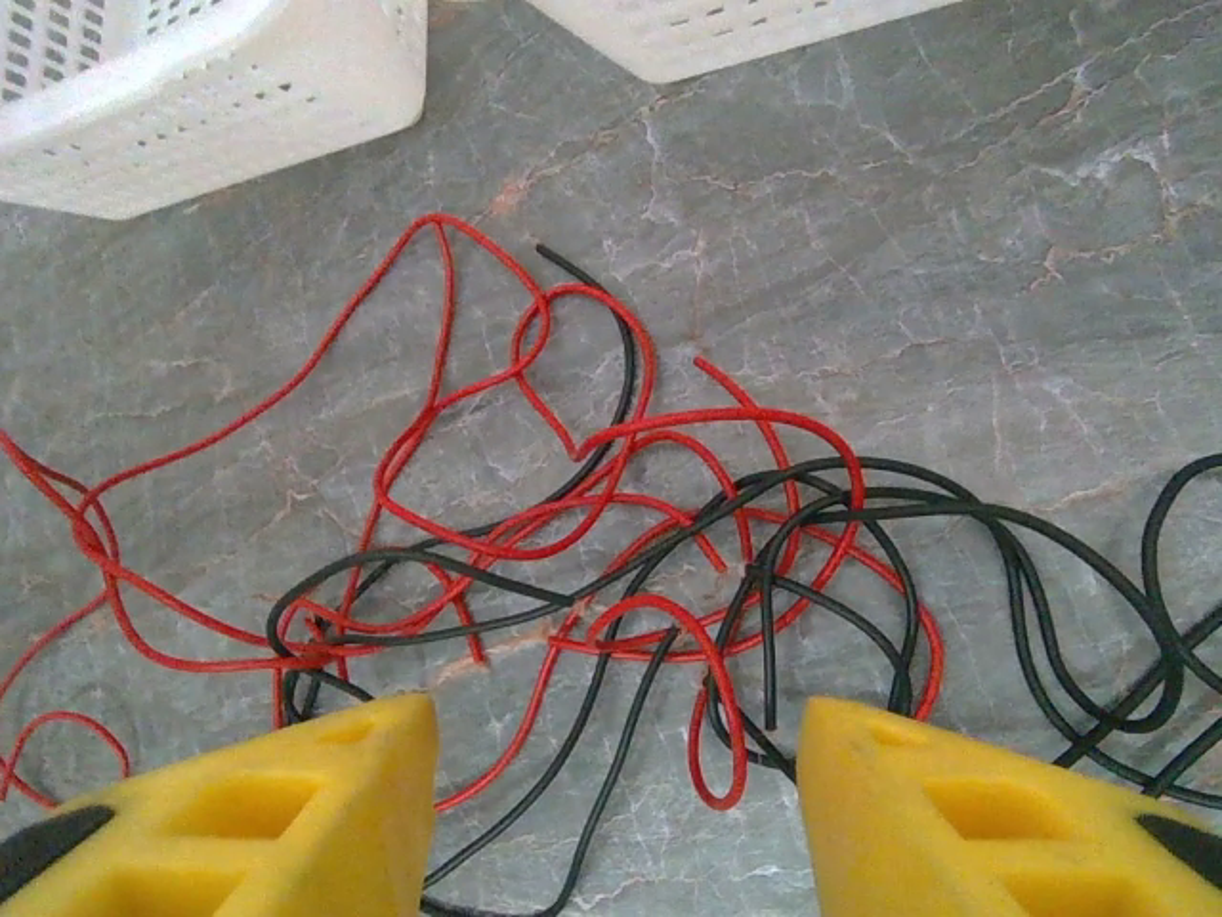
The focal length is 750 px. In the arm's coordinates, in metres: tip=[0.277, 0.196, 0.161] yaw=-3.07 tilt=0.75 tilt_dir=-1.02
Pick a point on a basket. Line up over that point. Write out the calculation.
Basket: pixel (146, 142)
Where the gripper would land: (814, 655)
Gap right in the picture ≈ -0.227 m
Gap up in the picture ≈ 0.189 m
Picture right, in the arm's axes = (cos(yaw), sin(yaw)) = (cos(-3.07), sin(-3.07)) = (-0.997, -0.072)
Picture up, in the arm's axes = (-sin(yaw), cos(yaw)) = (0.072, -0.997)
Move = gap right · picture right + gap up · picture up = -0.227 · (-0.997, -0.072) + 0.189 · (0.072, -0.997) = (0.240, -0.172) m
Target = tip + move = (0.277, 0.196) + (0.240, -0.172) = (0.517, 0.024) m
Length of the move = √(0.240² + (-0.172)²) = 0.295 m
Lined up before the move (within 0.02 m)? 0.295 ≥ 0.02, so no
